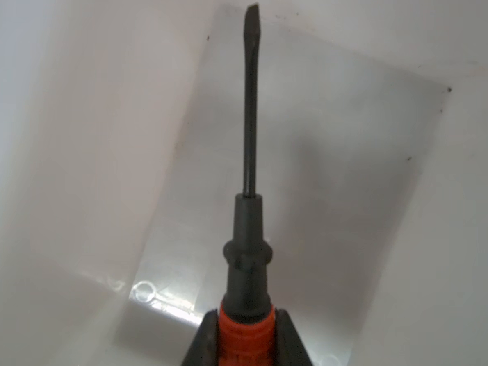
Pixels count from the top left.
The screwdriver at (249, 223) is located 0.04 m from the end effector's fingertips.
